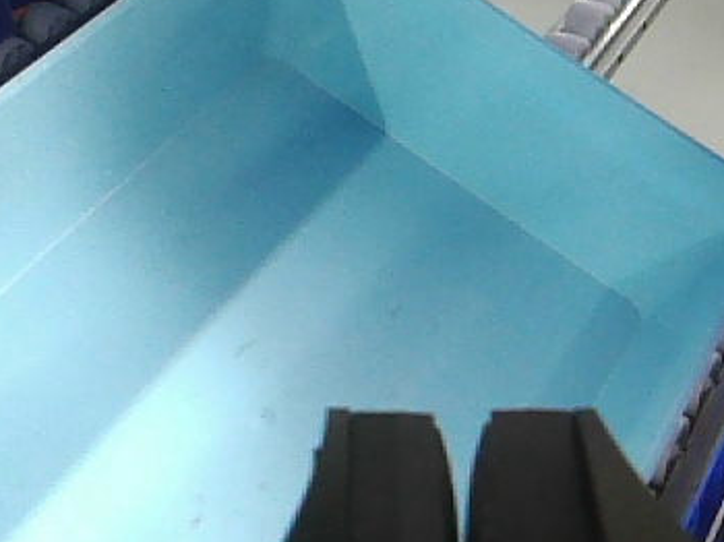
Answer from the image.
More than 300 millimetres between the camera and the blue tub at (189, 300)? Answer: Yes.
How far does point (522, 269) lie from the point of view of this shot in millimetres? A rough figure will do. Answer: 441 millimetres.
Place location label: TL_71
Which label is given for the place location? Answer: TL_71
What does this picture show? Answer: A robot or hand-held gripper's two dark fingers are over an empty light blue container, with rows of grey rollers partly visible around it.
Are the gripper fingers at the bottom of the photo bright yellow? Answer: No, they're dark grey or black.
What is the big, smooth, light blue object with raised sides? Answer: It is an open container, like a tub or bin.
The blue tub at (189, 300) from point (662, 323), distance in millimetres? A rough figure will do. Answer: 190 millimetres.
